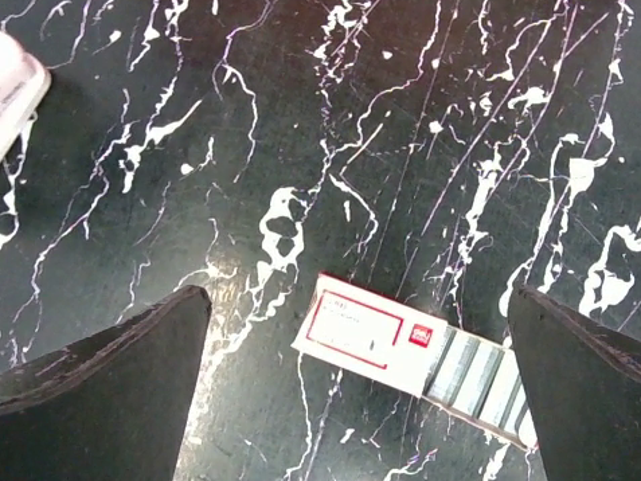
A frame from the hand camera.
Given the point at (24,449) and the red-and-white staple box at (363,325), return the one closer to the camera. Tell me briefly. The point at (24,449) is the nearer one.
Given the point at (505,211) and the point at (570,337), return the one closer to the camera. Tell me briefly. The point at (570,337) is the nearer one.
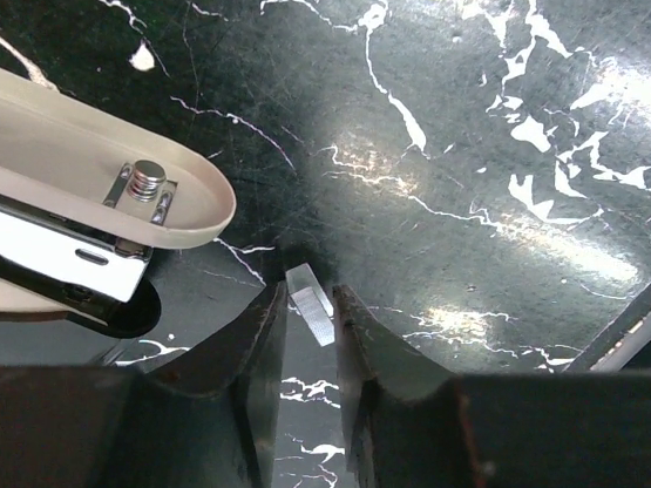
Given the stapler at (67,161) and the point at (618,49), return the one closer to the camera. Tell me briefly. The stapler at (67,161) is the nearer one.
